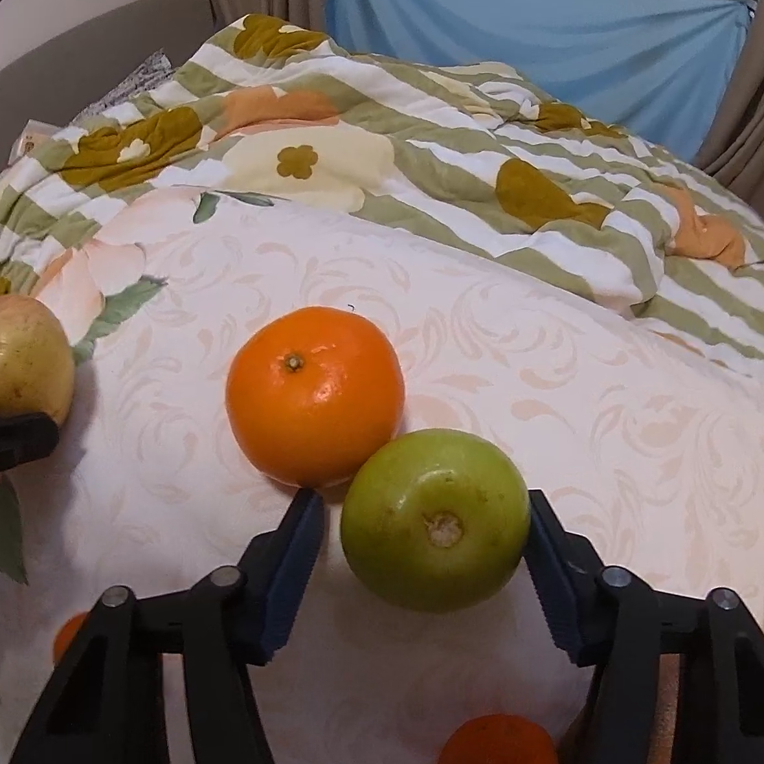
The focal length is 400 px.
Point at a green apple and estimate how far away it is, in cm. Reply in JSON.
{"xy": [436, 509], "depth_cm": 9.2}
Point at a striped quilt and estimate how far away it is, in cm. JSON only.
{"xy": [469, 158], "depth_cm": 52.0}
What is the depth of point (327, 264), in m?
0.19
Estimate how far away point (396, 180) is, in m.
0.52
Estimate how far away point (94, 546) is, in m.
0.11
